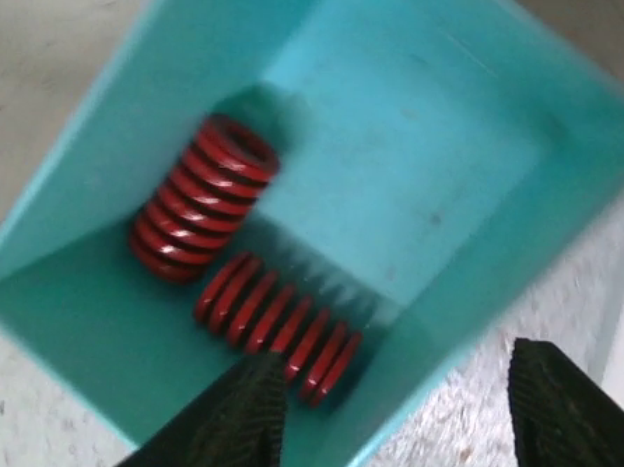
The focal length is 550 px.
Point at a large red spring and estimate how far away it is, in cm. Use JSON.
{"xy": [260, 316], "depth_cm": 17.6}
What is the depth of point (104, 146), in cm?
14.3
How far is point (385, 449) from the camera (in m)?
0.204
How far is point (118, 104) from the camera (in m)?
0.136
